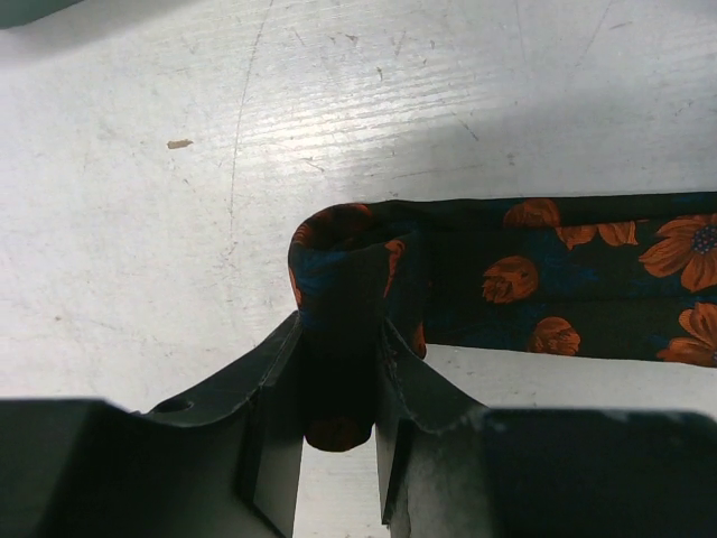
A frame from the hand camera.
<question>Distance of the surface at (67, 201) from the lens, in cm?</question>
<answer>Roughly 21.9 centimetres.</answer>
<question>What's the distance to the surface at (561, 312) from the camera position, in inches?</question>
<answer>The surface at (561, 312) sits about 7.4 inches away.</answer>
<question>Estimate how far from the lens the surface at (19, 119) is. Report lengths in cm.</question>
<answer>Close to 21.1 centimetres.</answer>
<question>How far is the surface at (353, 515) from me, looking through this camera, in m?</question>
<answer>Somewhere near 0.244 metres.</answer>
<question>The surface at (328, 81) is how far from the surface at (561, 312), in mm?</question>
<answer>It comes to 139 millimetres.</answer>
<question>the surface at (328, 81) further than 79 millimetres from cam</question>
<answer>yes</answer>
